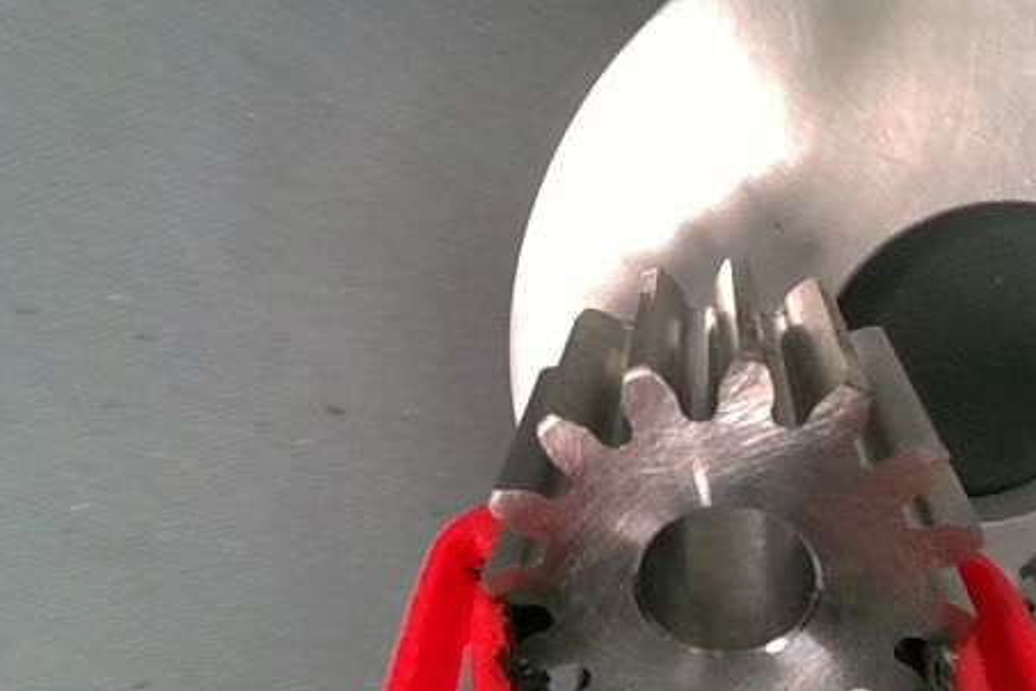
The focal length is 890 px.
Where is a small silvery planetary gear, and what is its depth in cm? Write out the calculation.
Location: (730, 538)
Opposite edges: (551, 621), (918, 410)
Apparent size = sqrt((918 - 551)**2 + (621 - 410)**2) = 423 px
True size ~ 3.6 cm
Depth = focal length * true size / apparent size = 890 * 3.6 / 423 = 7.6 cm
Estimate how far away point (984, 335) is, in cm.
12.9
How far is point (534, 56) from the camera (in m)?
0.120
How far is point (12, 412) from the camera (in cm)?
14.2
